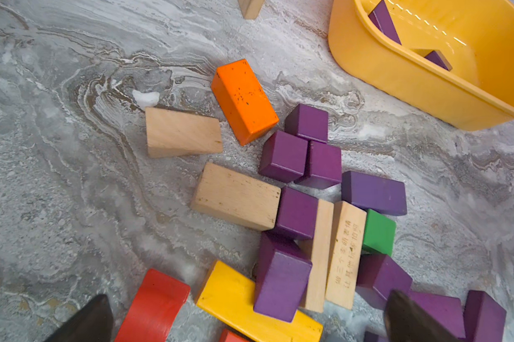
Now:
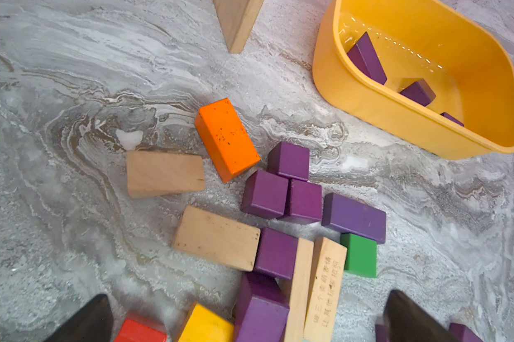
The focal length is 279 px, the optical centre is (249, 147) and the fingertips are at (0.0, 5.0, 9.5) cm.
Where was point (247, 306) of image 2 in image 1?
[269, 263]
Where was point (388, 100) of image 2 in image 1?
[409, 63]
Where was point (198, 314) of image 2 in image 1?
[219, 271]
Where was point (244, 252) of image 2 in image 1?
[265, 209]
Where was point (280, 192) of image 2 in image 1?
[300, 153]
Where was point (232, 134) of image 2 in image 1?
[250, 94]
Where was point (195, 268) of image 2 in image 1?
[215, 228]
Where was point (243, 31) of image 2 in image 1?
out of view
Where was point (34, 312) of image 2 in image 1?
[55, 264]
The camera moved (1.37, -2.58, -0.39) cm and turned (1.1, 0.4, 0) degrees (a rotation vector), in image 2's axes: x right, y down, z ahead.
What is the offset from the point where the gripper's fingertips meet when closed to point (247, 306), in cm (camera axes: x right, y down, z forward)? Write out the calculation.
Same point in image 1: (269, 263)
Lens distortion: small, but non-square pixels can throw off triangulation
Depth: about 19.0 cm
Right of the camera: about -0.1 cm
Down from the camera: about 10.2 cm
Offset = (right, down, depth) - fingertips = (-0.1, 10.2, 19.0) - (0.0, 5.0, 9.5) = (-0.1, 5.2, 9.5) cm
Would closing now pinch that exact spot? no
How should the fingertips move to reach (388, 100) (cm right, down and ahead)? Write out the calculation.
Same point in image 1: (409, 63)
Lens distortion: small, but non-square pixels can throw off triangulation
Depth: about 26.6 cm
Right of the camera: about 13.3 cm
Down from the camera: about -4.2 cm
Offset = (right, down, depth) - fingertips = (13.3, -4.2, 26.6) - (0.0, 5.0, 9.5) = (13.3, -9.2, 17.1) cm
Would closing now pinch that exact spot? no
